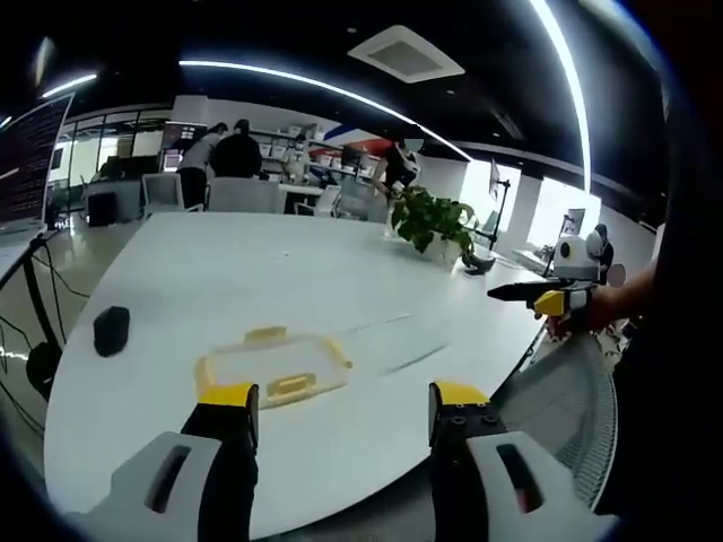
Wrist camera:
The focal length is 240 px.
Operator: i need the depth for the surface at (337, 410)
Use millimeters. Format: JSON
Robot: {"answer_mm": 244}
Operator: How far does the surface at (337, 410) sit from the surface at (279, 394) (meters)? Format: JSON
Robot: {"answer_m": 0.068}
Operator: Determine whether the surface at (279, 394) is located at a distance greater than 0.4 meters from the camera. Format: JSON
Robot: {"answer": false}
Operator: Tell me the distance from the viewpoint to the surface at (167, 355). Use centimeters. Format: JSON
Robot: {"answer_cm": 23.0}
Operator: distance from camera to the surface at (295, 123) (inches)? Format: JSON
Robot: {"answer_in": 199.6}
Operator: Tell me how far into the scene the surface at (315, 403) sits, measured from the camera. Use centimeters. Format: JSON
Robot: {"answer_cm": 24.6}
